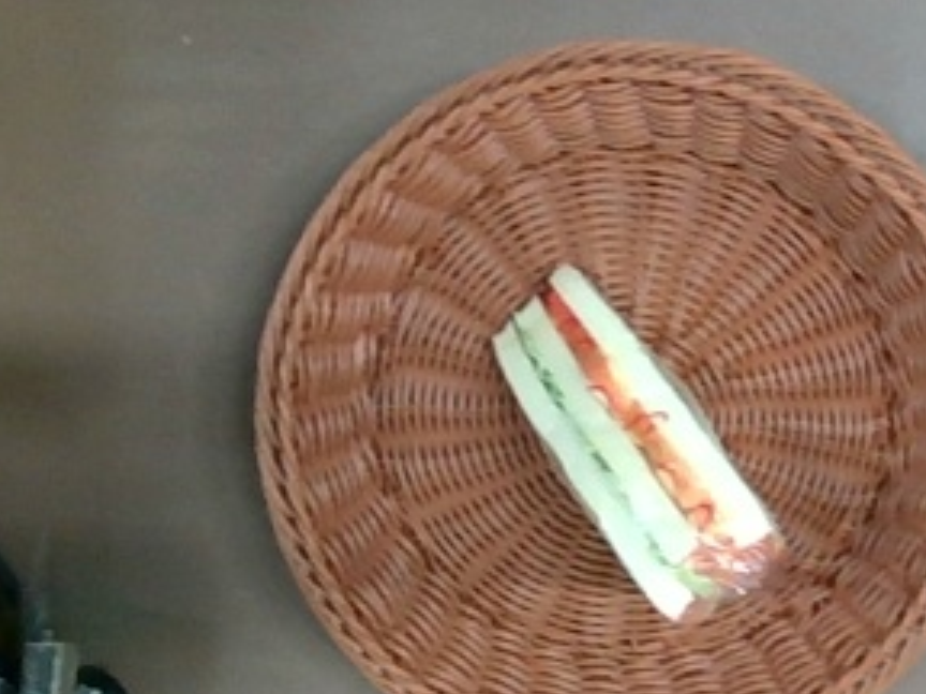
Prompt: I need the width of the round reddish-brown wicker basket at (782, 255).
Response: I'd put it at 29.4 centimeters.

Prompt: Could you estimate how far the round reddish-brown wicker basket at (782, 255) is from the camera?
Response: Somewhere near 52.0 centimeters.

